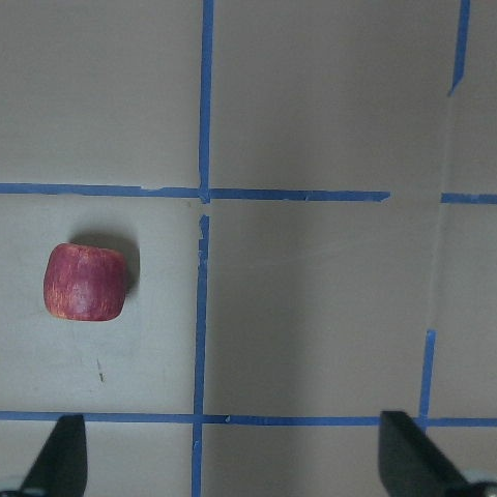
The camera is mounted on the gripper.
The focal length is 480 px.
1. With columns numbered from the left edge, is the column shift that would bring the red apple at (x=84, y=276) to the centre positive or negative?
positive
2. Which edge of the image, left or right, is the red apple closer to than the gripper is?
left
